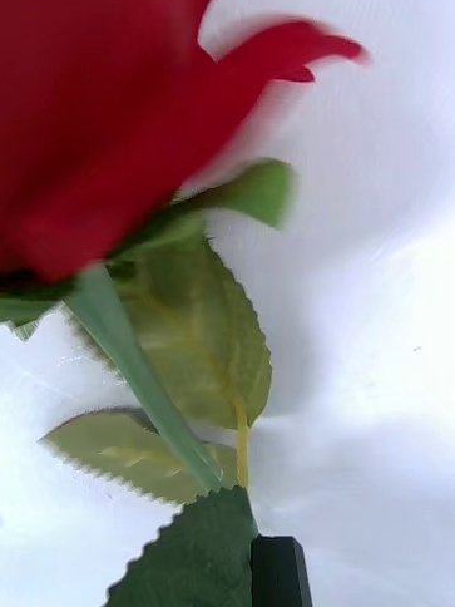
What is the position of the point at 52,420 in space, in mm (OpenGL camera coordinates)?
(-48, -32, -135)

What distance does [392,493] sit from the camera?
0.116 m

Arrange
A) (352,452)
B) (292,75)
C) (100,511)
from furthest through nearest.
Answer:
(100,511)
(352,452)
(292,75)

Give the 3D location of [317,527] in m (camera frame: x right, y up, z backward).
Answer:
(0.023, -0.057, -0.125)

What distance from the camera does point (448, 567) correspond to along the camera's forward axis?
11.9 centimetres

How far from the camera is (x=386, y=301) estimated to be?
100mm

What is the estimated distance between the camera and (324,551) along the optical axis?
127 mm

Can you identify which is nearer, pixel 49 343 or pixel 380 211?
pixel 380 211

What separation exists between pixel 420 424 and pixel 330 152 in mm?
62

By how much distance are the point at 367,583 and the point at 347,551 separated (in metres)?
0.012

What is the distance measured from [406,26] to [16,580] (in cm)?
19.1

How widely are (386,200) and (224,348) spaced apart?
4.6 cm

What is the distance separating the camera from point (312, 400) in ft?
0.369

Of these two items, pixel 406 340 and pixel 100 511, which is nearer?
pixel 406 340

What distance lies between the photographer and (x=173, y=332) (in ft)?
0.366

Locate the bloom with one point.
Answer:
[68, 69]

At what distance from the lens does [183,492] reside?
0.425 ft

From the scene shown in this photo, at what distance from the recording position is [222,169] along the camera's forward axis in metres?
0.097
